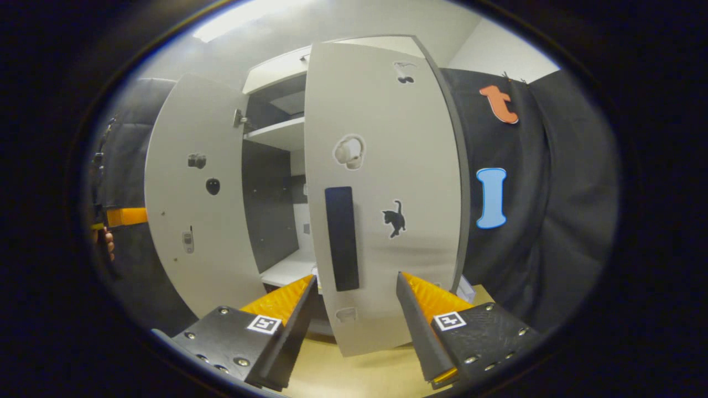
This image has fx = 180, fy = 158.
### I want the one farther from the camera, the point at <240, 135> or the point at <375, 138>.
The point at <240, 135>

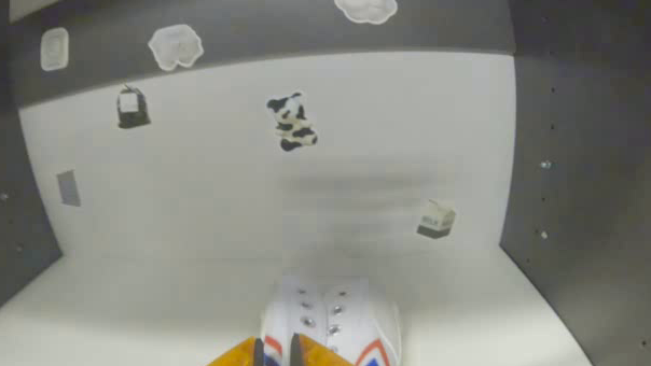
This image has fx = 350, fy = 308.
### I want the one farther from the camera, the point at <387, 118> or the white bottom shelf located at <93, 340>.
The point at <387, 118>

